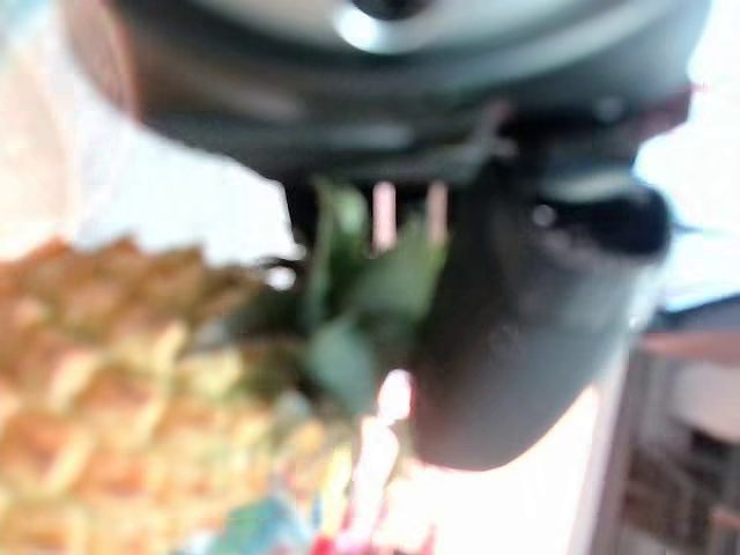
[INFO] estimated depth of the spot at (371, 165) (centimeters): 6.6
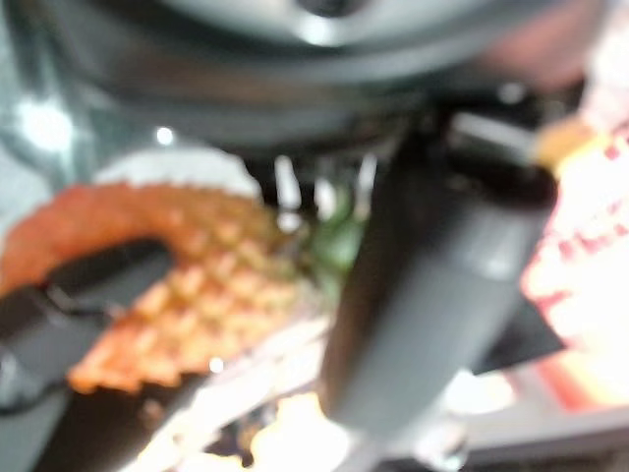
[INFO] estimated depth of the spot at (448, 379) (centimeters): 7.9
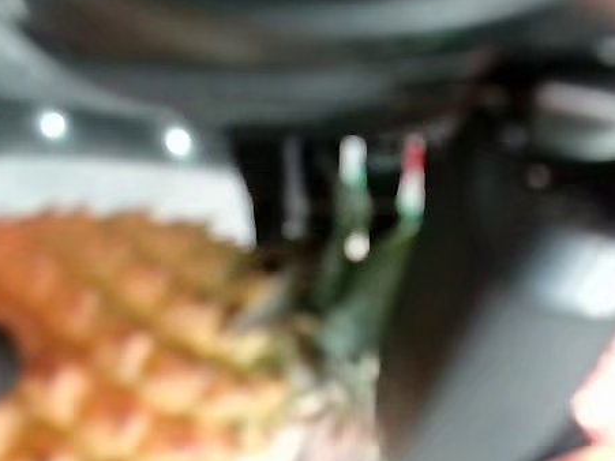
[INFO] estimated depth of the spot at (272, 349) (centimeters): 14.6
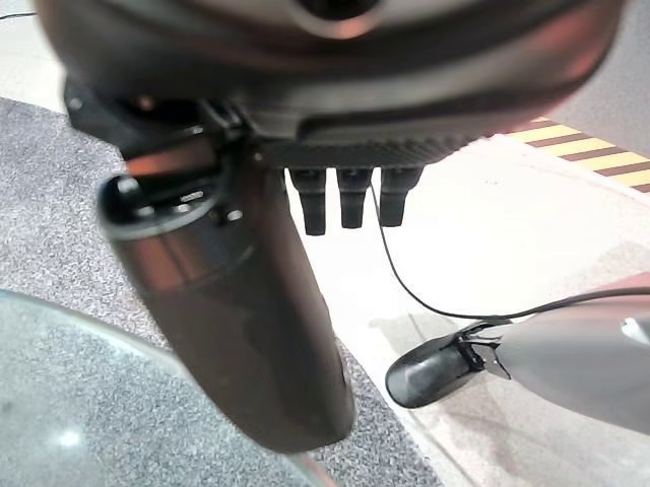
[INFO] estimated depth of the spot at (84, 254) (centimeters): 45.4
